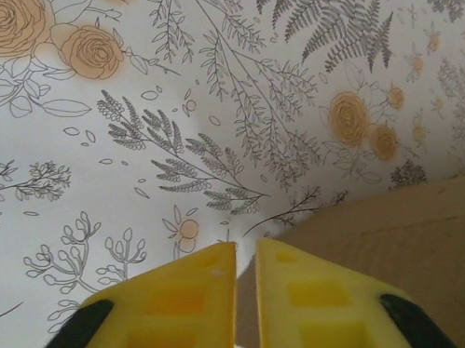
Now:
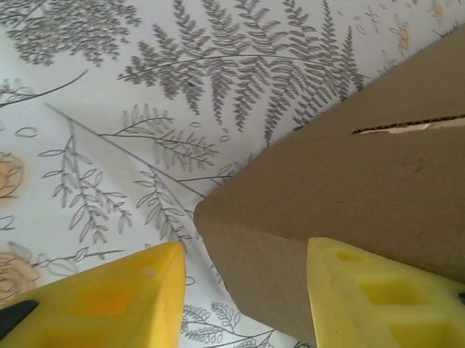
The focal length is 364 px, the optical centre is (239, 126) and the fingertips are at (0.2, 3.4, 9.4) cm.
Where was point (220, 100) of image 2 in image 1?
[279, 12]
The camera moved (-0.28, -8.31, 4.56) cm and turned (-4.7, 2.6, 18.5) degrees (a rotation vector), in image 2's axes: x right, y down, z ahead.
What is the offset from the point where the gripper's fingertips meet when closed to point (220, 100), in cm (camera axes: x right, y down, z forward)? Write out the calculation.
Same point in image 1: (279, 12)
Lens distortion: small
Corrected for the turn = (279, 12) rotated by (4.7, -2.6, -18.5) degrees = (219, -25)
Shift in y = -25 − 100 = -125 px
Pixels from centre = -25 − 126 = -151 px
Depth = (focal length × move down − pixels from centre × move ahead) / shift = (364 × (-8.31) − (-151) × 4.56) / (-125) = (-3024.84 − (-688.56)) / (-125) = -2336.28 / (-125) = 18.7 cm
Right of the camera = (x − centre x) × depth / focal length = (220 − 239) × 18.7 / 364 = -1.0 cm
Down from the camera = (y − centre y) × depth / focal length = (100 − 126) × 18.7 / 364 = -1.3 cm
From the fingertips = (right, down, depth) − fingertips = (-1.0, -1.3, 18.7) − (0.2, 3.4, 9.4) = (-1.2, -4.7, 9.3) cm
Would closing now pinch that exact spot? no
